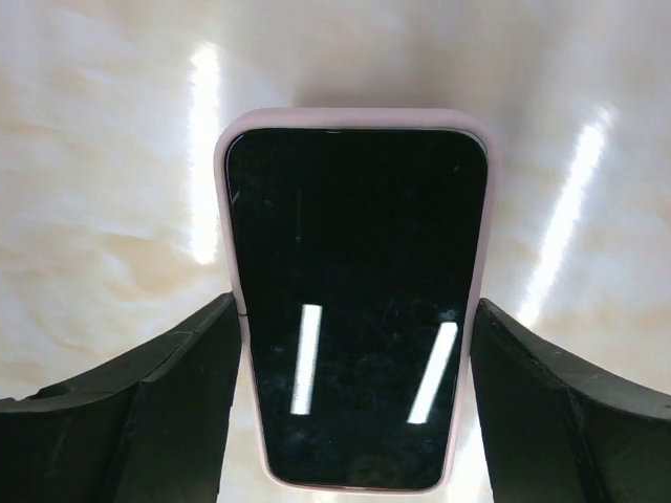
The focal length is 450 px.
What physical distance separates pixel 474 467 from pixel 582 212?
12.2 cm

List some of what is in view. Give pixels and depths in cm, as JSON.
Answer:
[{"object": "phone", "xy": [354, 263], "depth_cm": 12.8}, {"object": "pale pink case", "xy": [352, 116], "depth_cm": 11.1}]

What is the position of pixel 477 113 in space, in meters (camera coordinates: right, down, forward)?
(0.044, -0.043, 0.138)

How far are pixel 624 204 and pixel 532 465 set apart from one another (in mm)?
94

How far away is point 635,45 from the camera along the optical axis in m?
0.124

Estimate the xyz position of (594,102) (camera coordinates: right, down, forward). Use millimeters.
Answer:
(77, -45, 131)

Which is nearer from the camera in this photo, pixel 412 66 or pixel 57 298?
pixel 412 66

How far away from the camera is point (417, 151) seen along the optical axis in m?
0.111

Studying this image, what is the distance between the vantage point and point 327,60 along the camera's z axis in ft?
0.456

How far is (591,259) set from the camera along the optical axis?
0.493 ft

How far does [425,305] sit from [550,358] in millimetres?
46

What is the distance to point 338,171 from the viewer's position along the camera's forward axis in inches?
4.54

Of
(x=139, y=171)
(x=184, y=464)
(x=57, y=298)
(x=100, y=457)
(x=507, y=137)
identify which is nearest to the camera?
(x=100, y=457)

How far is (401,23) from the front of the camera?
0.432ft

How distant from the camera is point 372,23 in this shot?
13.3 cm

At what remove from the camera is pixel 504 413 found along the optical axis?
107mm

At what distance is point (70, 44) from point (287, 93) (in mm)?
74

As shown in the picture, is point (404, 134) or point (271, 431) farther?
point (271, 431)
